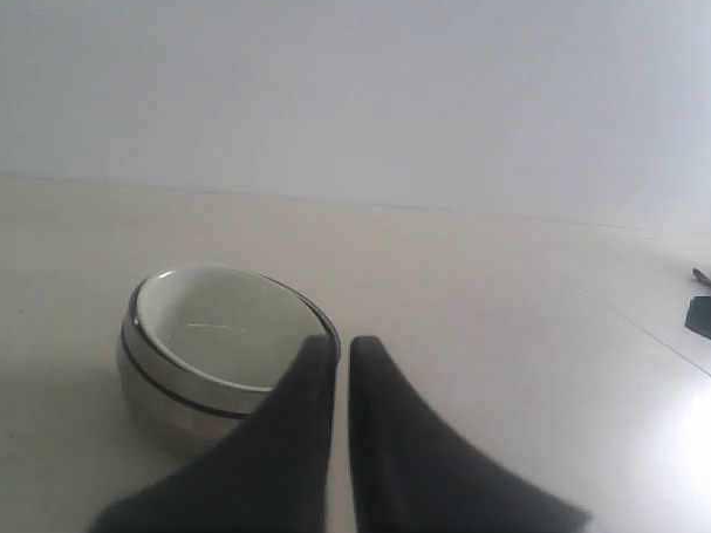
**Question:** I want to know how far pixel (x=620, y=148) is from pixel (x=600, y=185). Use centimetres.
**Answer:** 7.6

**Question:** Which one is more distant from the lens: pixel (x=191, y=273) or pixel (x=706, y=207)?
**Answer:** pixel (x=706, y=207)

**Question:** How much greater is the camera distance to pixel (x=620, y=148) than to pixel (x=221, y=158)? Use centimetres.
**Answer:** 31.9

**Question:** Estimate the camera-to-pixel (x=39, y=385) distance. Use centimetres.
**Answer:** 39.3

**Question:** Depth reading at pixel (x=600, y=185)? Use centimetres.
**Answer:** 110.0

